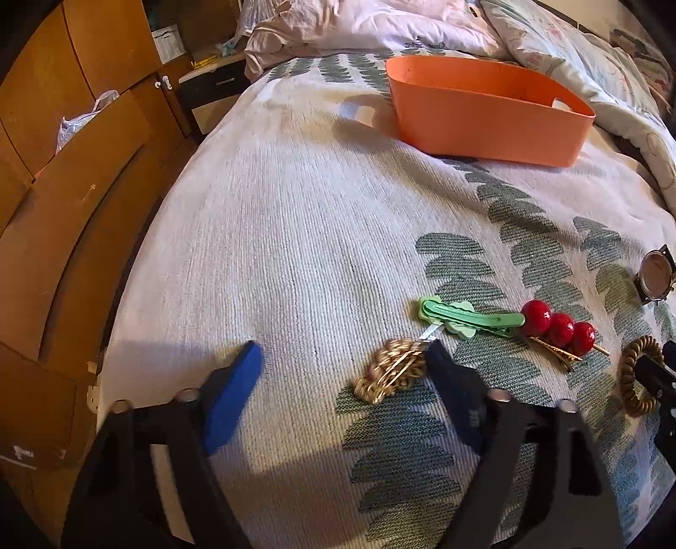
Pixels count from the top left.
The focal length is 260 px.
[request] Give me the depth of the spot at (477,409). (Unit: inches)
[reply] 2.5 inches
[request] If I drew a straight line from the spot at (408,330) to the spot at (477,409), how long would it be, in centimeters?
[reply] 5.6 centimeters
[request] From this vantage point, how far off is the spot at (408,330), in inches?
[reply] 4.6 inches
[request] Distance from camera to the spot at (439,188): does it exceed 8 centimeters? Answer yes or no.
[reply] yes
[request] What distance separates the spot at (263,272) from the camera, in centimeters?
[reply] 13.8 centimeters
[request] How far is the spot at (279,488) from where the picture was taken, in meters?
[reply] 0.082 meters
